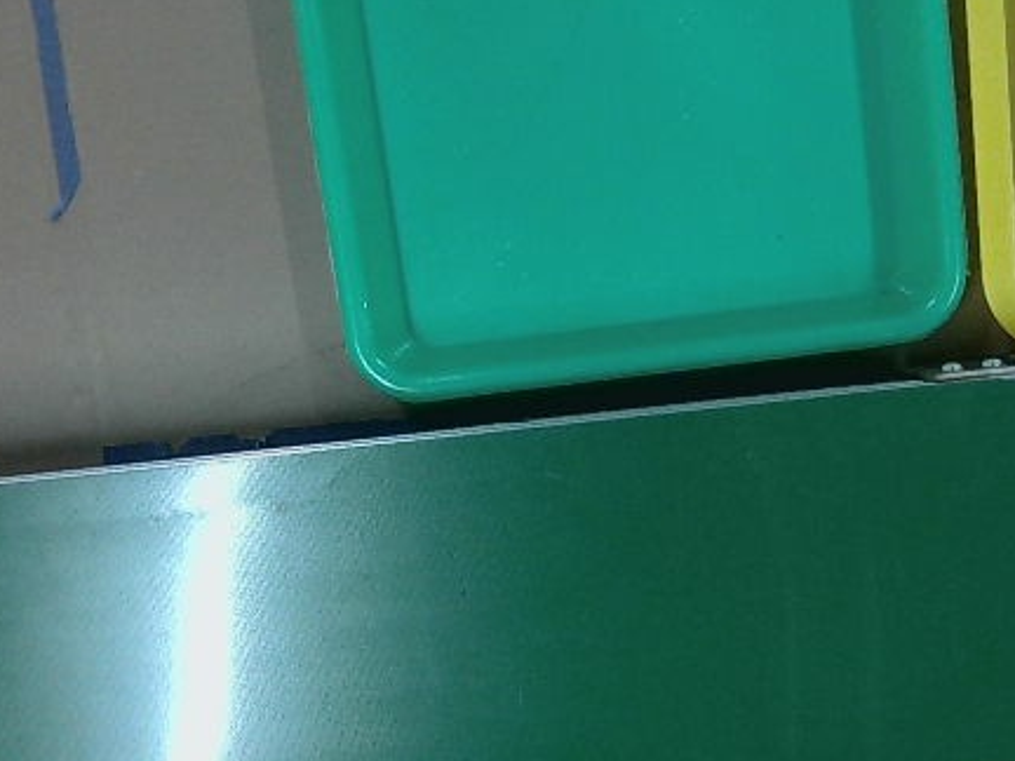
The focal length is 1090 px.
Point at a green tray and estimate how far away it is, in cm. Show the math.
Pixel: (640, 132)
Edge pixels: (318, 151), (952, 100)
Size in the image = √((952 − 318)² + (151 − 100)²) = 636 px
True size ≈ 25.1 cm
Distance from the camera = focal length × true size ÷ size in the image = 1090 × 25.1 ÷ 636 = 43.0 cm
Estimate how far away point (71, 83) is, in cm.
45.5
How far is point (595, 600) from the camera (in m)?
0.414
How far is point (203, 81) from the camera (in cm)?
45.4
